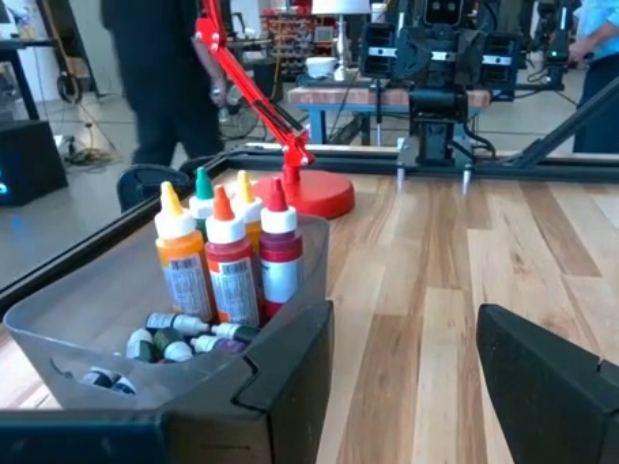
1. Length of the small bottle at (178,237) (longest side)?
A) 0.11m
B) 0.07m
A)
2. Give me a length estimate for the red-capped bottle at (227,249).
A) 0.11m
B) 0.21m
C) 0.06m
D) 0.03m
A)
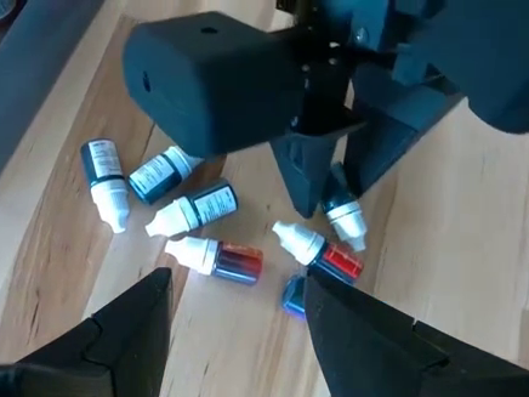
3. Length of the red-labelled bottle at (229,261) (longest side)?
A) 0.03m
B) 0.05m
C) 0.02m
B)
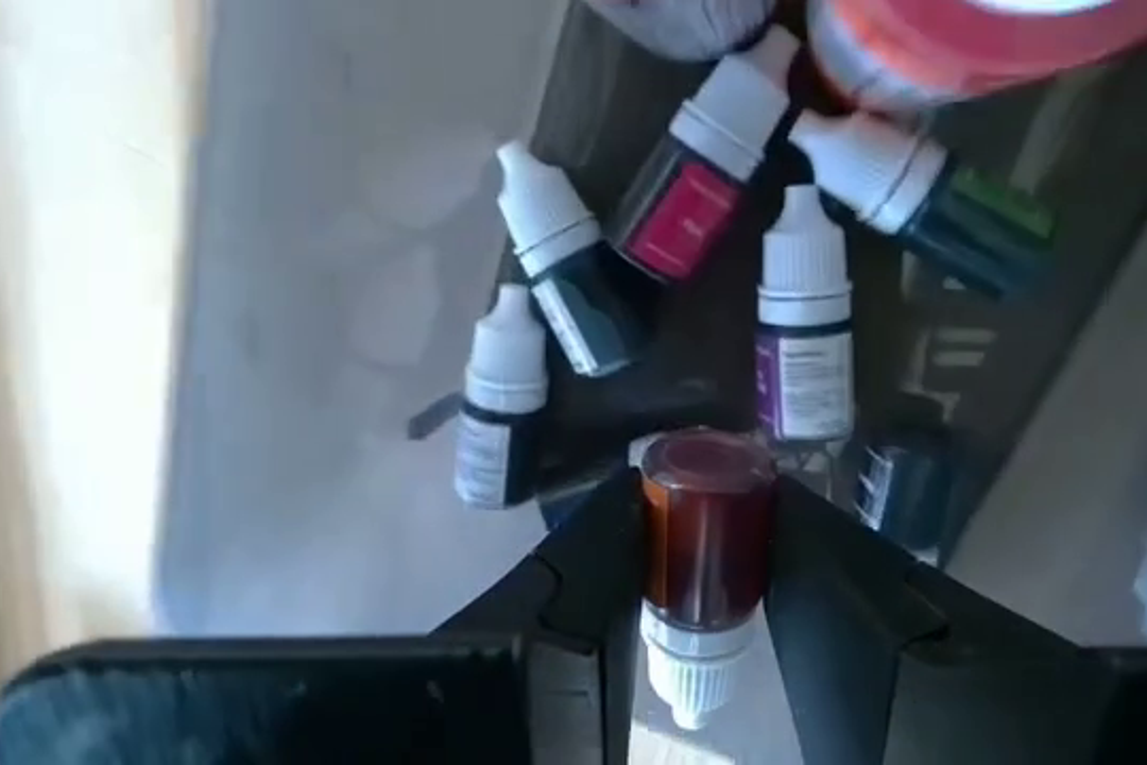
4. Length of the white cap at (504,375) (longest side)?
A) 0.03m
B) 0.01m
A)
